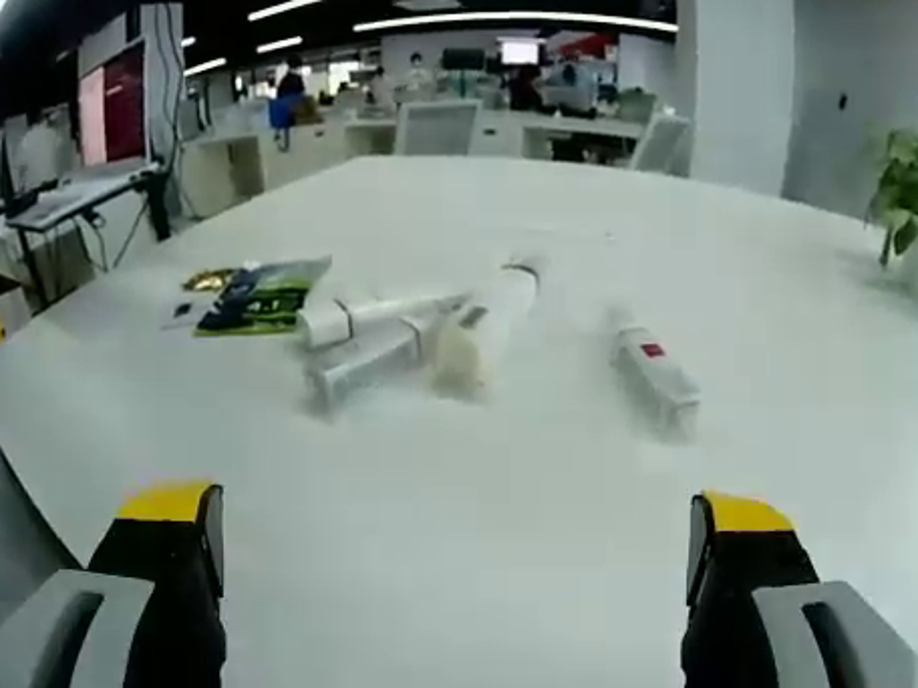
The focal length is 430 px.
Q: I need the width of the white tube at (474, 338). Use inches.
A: 1.6 inches or so.
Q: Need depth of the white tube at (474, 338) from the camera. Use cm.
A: Maybe 27.8 centimetres.
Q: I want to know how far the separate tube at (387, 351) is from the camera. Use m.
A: It's about 0.290 metres away.
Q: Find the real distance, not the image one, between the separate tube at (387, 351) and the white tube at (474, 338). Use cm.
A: That's roughly 6.0 centimetres.
